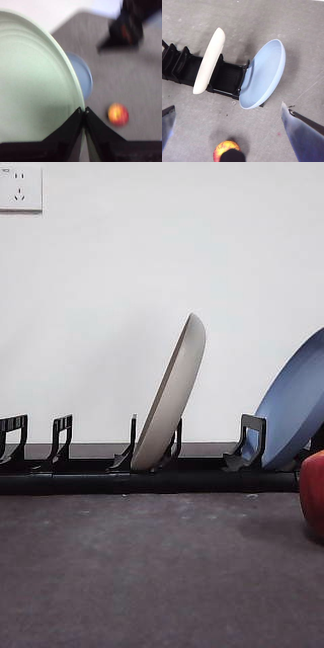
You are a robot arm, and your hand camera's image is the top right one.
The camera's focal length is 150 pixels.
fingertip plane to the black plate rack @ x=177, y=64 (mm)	379
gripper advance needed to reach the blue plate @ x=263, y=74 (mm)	294
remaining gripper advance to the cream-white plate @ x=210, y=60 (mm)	224
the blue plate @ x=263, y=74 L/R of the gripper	right
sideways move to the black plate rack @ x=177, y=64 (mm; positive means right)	-175
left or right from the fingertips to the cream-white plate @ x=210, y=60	left
